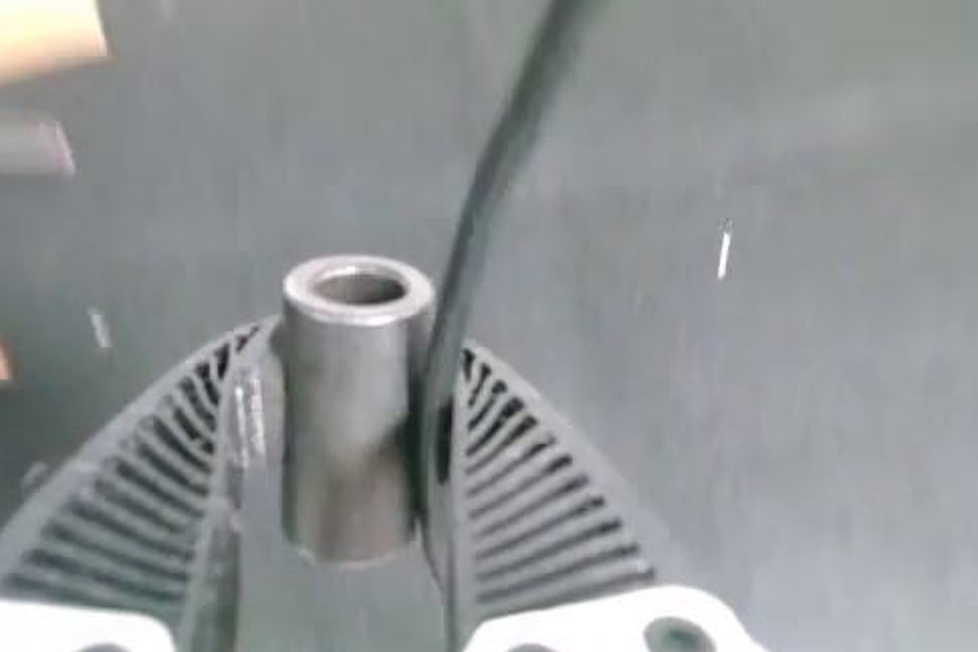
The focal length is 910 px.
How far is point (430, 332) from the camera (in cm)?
12.1
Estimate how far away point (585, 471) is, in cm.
9.8
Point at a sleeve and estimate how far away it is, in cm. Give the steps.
Position in the image: (349, 422)
Opposite edges: (331, 562), (361, 255)
Size in pixels = √((361 − 331)² + (562 − 255)²) = 308 px
True size ≈ 4.2 cm
Distance from the camera = focal length × true size / size in pixels = 910 × 4.2 / 308 = 12.4 cm
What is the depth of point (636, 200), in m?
0.320
